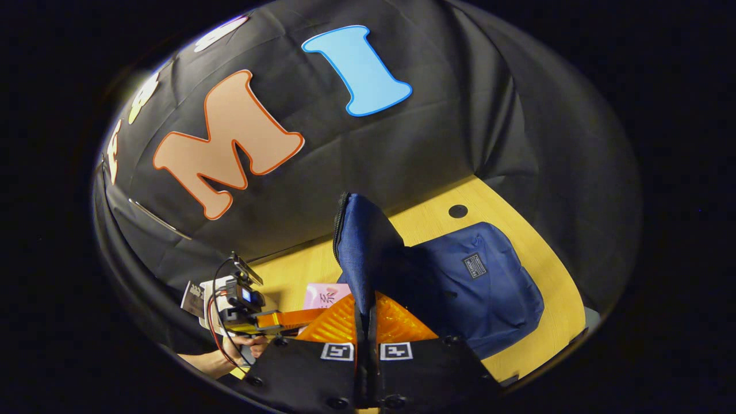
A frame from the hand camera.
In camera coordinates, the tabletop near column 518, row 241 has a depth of 31.9 cm.
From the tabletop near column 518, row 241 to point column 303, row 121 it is 57.3 cm.
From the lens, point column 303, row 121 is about 34.2 cm away.
